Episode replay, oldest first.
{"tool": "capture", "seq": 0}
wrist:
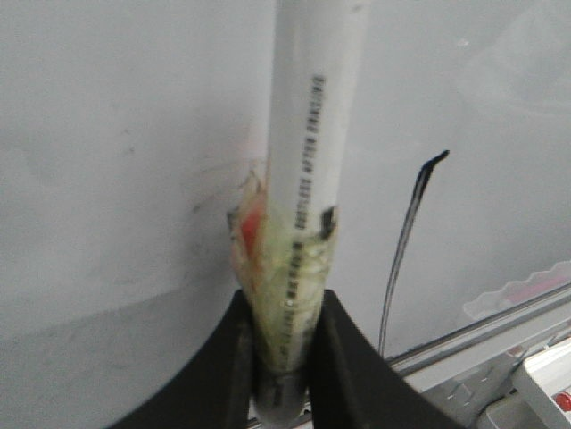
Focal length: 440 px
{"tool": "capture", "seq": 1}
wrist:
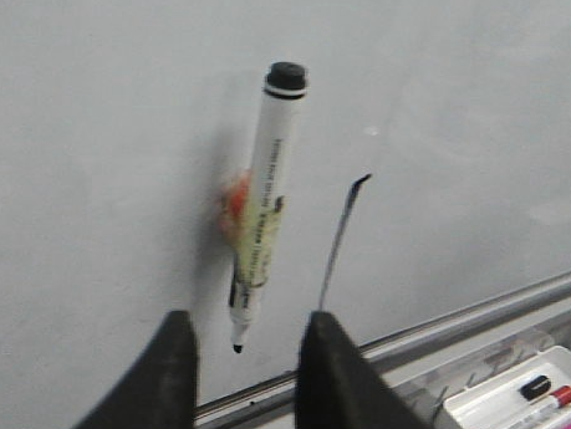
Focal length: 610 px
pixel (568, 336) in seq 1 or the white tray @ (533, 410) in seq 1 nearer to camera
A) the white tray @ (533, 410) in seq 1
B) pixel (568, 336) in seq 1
A) the white tray @ (533, 410) in seq 1
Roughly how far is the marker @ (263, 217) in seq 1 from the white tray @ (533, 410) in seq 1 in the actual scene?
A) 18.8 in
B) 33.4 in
A) 18.8 in
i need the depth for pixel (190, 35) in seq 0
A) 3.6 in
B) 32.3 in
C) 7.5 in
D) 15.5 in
A) 3.6 in
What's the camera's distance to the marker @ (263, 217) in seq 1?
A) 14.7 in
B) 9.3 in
B) 9.3 in
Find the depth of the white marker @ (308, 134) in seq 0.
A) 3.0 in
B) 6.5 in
A) 3.0 in
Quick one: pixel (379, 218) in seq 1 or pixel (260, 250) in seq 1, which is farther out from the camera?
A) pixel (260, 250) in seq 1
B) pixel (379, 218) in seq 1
B) pixel (379, 218) in seq 1
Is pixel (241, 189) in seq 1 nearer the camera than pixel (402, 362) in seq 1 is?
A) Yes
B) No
A) Yes
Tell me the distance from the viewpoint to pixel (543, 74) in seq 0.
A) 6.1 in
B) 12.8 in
A) 6.1 in
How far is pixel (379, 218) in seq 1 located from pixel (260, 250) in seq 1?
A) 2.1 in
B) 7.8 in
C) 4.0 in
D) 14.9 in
C) 4.0 in
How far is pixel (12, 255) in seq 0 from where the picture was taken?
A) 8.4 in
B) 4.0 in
B) 4.0 in
